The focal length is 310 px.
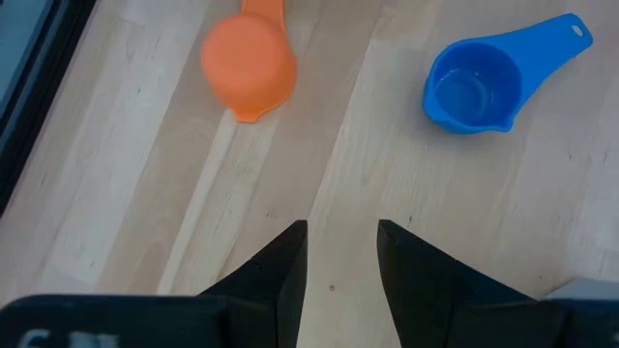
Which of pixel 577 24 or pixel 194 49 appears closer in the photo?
pixel 577 24

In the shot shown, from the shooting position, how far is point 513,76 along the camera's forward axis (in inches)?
8.90

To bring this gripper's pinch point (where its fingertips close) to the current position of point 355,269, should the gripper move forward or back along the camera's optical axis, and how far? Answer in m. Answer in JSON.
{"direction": "forward", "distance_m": 0.145}

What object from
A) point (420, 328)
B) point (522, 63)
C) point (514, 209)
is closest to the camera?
point (420, 328)

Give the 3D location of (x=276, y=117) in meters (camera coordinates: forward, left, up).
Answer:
(0.277, 0.032, 0.053)

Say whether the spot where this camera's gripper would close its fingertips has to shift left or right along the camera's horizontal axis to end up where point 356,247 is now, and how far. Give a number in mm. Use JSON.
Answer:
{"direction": "right", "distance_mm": 26}

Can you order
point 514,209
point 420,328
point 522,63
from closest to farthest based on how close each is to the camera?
1. point 420,328
2. point 522,63
3. point 514,209

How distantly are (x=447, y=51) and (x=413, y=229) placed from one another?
14.0 cm

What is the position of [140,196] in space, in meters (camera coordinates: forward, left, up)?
(0.270, 0.149, -0.017)

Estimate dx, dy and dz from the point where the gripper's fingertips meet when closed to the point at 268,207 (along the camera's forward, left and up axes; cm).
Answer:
(15.6, 4.7, -0.7)

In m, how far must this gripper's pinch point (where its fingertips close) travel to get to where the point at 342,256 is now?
0.155

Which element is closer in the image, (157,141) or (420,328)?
(420,328)

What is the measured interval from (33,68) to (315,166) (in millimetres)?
263

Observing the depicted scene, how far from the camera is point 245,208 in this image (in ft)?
0.872

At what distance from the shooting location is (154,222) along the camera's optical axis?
26.7 centimetres

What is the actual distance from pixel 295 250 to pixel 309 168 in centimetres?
19.1

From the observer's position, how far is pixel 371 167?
0.876ft

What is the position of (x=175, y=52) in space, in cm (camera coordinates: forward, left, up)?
(28.8, 12.7, 11.5)

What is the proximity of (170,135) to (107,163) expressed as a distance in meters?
0.061

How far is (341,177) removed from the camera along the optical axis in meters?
0.267

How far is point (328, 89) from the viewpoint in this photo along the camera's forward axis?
27.7 cm

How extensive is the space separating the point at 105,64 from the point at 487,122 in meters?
0.337

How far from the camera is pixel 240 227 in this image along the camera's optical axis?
26.3 centimetres

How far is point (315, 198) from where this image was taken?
26.5 centimetres

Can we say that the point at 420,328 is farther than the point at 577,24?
No

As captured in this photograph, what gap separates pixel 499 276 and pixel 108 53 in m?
0.397

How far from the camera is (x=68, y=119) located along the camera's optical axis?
283 mm
